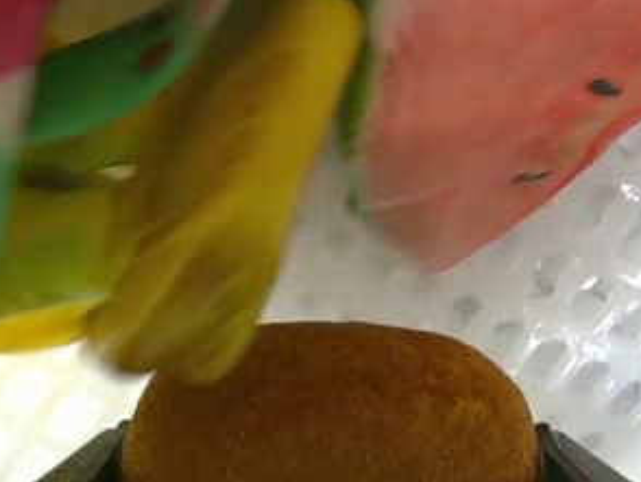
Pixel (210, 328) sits 10.2 cm from the camera.
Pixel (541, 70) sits 11.5 cm from the camera.
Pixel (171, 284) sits 9.9 cm from the camera.
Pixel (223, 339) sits 10.4 cm from the camera.
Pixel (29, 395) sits 15.9 cm from the camera.
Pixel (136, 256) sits 10.1 cm from the camera.
